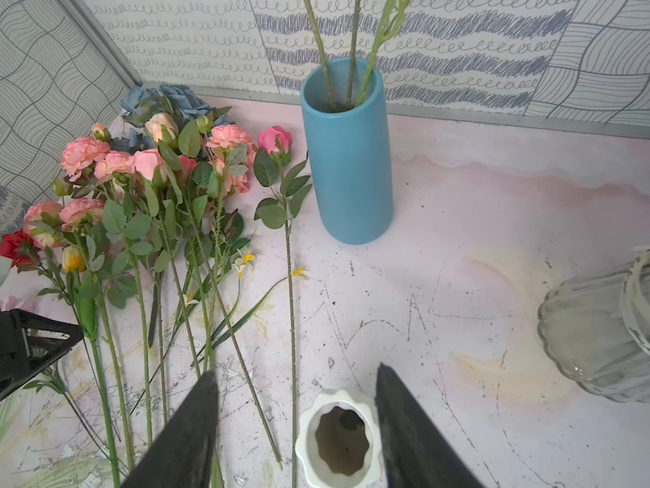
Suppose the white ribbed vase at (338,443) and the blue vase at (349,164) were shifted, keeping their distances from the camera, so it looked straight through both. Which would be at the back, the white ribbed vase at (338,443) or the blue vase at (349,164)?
The blue vase
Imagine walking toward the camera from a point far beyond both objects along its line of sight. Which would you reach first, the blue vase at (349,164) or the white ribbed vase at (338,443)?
The blue vase
